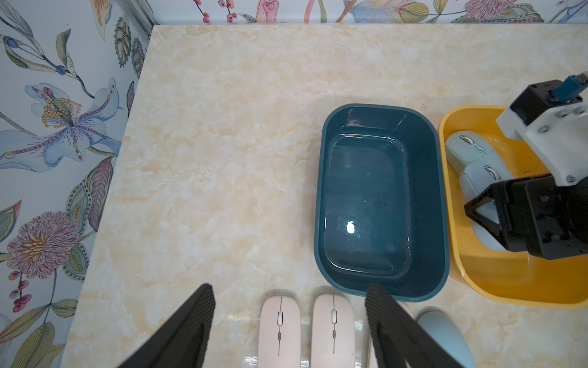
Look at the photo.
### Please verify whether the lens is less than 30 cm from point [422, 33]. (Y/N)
N

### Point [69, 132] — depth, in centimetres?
About 33.8 cm

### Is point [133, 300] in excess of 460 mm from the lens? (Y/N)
N

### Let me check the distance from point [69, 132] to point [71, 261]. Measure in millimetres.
About 201 mm

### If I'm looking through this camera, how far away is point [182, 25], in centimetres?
About 45.2 cm

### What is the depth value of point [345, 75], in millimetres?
About 402 mm

